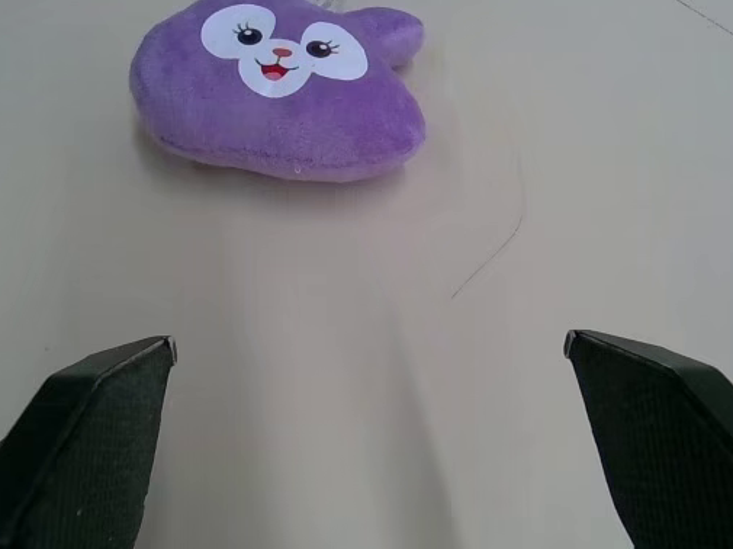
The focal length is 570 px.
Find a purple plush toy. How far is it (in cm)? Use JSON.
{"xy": [263, 82], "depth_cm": 19.0}
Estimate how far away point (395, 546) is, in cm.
15.6
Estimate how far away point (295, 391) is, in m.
0.18
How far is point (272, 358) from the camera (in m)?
0.18
